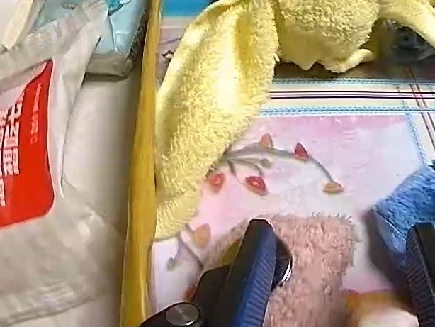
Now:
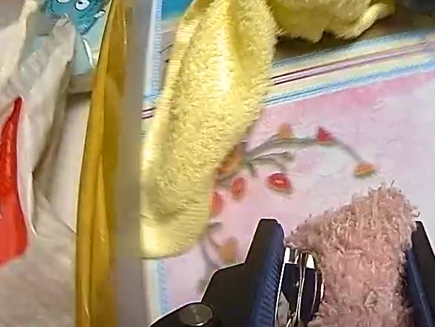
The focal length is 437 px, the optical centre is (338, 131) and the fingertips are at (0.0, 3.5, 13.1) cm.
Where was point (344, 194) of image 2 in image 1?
[312, 204]
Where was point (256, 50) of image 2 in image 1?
[261, 64]
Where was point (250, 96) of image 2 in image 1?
[249, 103]
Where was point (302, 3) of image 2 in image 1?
[306, 32]
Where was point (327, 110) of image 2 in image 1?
[306, 130]
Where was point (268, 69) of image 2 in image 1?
[268, 82]
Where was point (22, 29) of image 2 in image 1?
out of view
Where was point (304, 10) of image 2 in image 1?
[305, 38]
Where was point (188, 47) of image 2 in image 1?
[197, 48]
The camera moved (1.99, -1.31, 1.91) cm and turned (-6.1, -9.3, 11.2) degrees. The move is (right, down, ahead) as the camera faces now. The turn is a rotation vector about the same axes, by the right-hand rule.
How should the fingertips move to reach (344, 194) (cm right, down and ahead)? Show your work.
Same point in image 1: (312, 204)
Lens distortion: small
Without the rotation = (312, 204) rotated by (6.1, 9.3, -11.2) degrees = (393, 154)
Disparity in x = 393 - 344 = 49 px
Pixels from centre = 393 - 338 = 55 px
Depth = (focal length · move right - pixels from centre · move ahead) / disparity = (437 · 1.99 - 55 · 1.91) / 49 = (869.63 - 105.05) / 49 = 764.58 / 49 = 15.6 cm
Right of the camera = (x - centre x) · depth / focal length = (344 - 338) · 15.6 / 437 = 0.2 cm
Down from the camera = (y - centre y) · depth / focal length = (194 - 131) · 15.6 / 437 = 2.2 cm
Offset = (right, down, depth) - fingertips = (0.2, 2.2, 15.6) - (0.0, 3.5, 13.1) = (0.2, -1.3, 2.5) cm
Would closing now pinch that exact spot? no
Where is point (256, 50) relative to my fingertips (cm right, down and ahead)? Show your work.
Same point in image 1: (261, 64)
Lens distortion: small
Without the rotation = (261, 64) rotated by (6.1, 9.3, -11.2) degrees = (315, 27)
Disparity in x = 315 - 256 = 59 px
Pixels from centre = 315 - 338 = -23 px
Depth = (focal length · move right - pixels from centre · move ahead) / disparity = (437 · 1.99 - (-23) · 1.91) / 59 = (869.63 - (-43.93)) / 59 = 913.56 / 59 = 15.5 cm
Right of the camera = (x - centre x) · depth / focal length = (256 - 338) · 15.5 / 437 = -2.9 cm
Down from the camera = (y - centre y) · depth / focal length = (50 - 131) · 15.5 / 437 = -2.9 cm
Offset = (right, down, depth) - fingertips = (-2.9, -2.9, 15.5) - (0.0, 3.5, 13.1) = (-2.9, -6.4, 2.4) cm
Would closing now pinch that exact spot? no
